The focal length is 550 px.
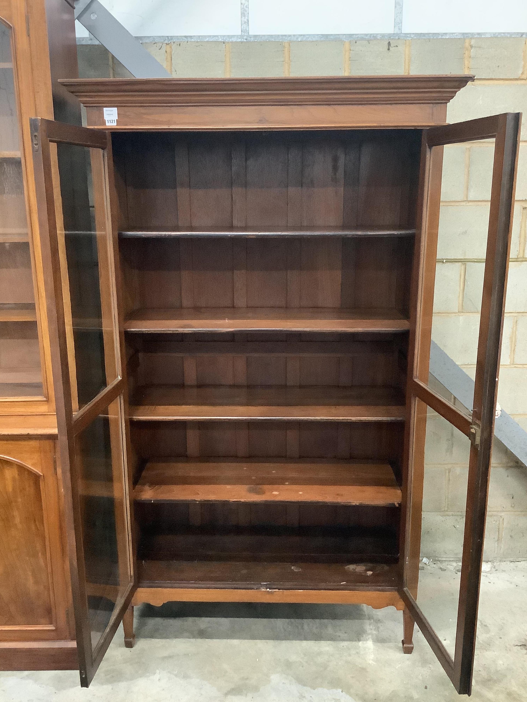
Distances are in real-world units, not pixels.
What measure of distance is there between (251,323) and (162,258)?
19.2 inches

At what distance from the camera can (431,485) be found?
2.39 meters

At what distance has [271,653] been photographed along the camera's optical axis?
2.03 metres

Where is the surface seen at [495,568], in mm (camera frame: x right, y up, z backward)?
(1075, -1008, -2533)

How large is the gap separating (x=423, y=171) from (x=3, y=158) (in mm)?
1325

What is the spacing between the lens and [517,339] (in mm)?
2346

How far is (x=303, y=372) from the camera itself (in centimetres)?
226

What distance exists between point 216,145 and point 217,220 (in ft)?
0.90

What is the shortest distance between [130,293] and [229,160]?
2.05ft

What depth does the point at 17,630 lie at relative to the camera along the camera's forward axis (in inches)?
76.3

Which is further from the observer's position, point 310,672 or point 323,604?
point 323,604

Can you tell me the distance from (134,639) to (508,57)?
8.71ft

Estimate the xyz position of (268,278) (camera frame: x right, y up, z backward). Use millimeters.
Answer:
(19, 288, -2166)

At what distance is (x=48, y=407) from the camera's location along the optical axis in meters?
1.80

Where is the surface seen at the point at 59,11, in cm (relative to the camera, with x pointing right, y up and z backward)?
(-65, 108, -175)

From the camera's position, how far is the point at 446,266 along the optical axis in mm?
2114

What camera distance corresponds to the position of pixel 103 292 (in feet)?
6.03

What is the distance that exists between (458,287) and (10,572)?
1958 mm

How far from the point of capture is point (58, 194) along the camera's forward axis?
1.64m
